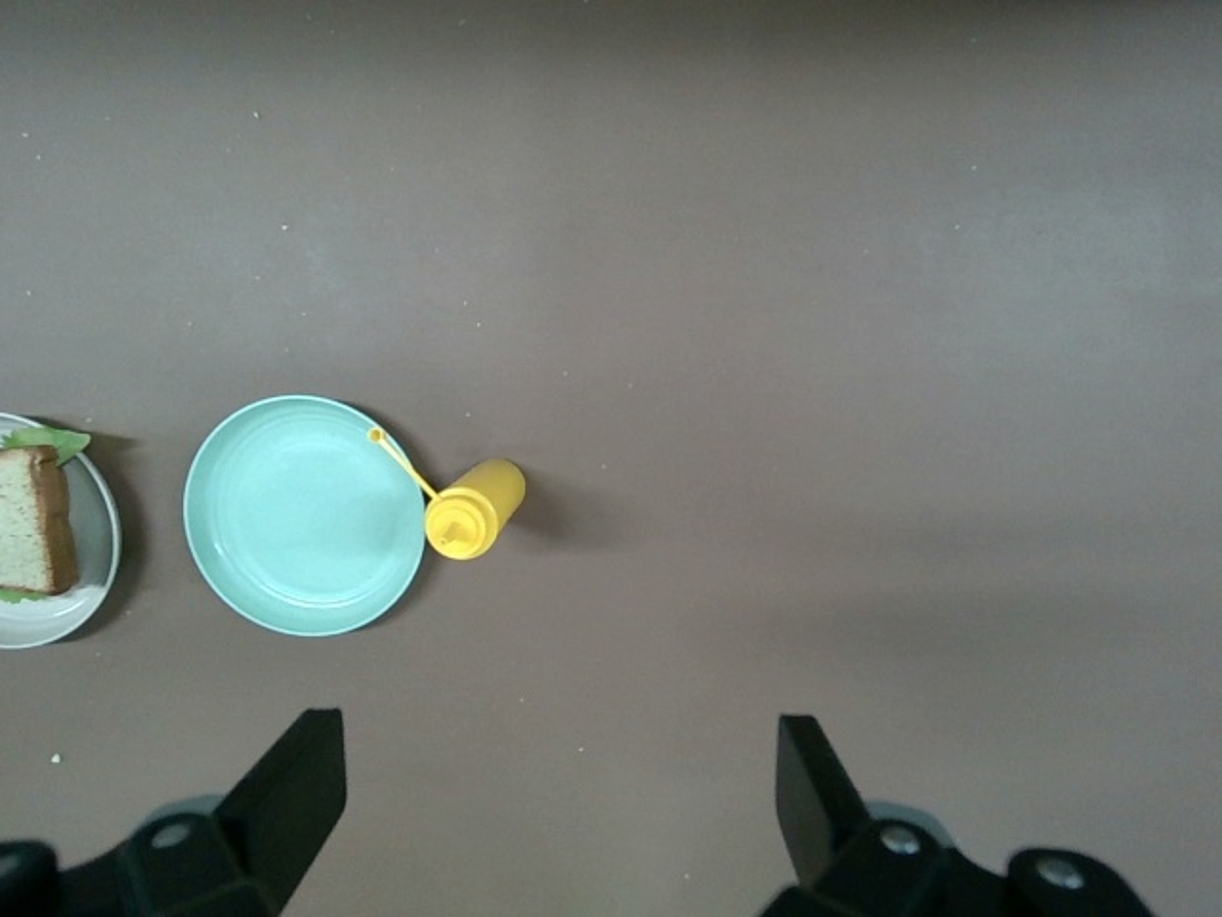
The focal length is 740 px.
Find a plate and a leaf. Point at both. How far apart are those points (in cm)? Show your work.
Plate: pixel (302, 516), depth ≈ 60.9 cm
Leaf: pixel (65, 440), depth ≈ 59.5 cm
Offset in the image plane ≈ 19.8 cm
Depth offset = 60.9 - 59.5 = 1.4 cm
Total distance = √(offset in the image plane² + depth offset²) = √(19.8² + 1.4²) = 19.8 cm
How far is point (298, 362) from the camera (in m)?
0.601
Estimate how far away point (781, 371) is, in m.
0.594
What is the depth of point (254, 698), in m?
0.641
